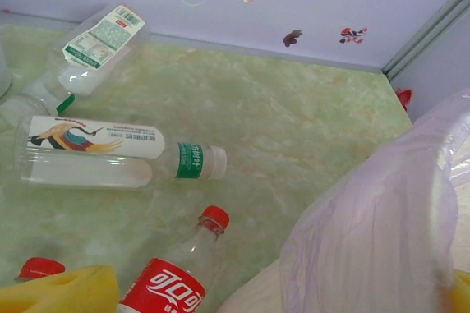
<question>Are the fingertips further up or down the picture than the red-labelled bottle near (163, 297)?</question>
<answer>up</answer>
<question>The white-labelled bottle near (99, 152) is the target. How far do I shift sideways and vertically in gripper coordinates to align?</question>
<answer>left: 16.0cm / down: 6.8cm</answer>
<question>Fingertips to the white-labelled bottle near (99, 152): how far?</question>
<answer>about 26.2cm</answer>
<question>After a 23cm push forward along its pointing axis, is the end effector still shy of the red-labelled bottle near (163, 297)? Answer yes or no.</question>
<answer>no</answer>
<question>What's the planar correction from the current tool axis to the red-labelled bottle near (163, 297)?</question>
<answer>left: 8.6cm / down: 15.7cm</answer>
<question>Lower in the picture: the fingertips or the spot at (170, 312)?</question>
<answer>the spot at (170, 312)</answer>
